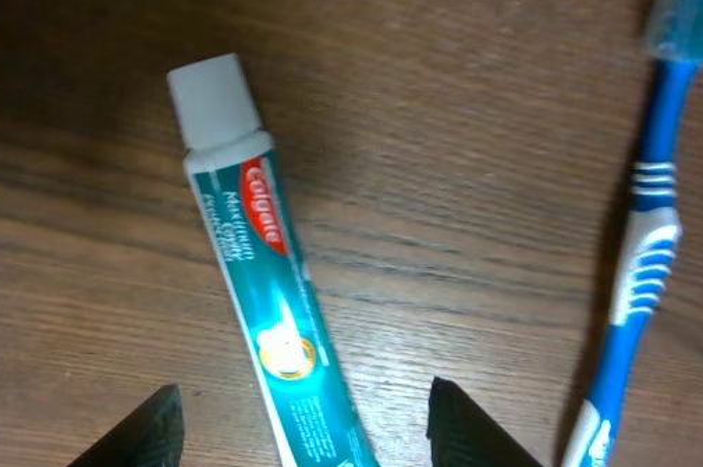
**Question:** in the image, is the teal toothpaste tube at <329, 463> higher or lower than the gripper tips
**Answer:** lower

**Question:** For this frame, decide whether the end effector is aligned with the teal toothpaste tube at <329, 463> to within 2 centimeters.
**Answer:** no

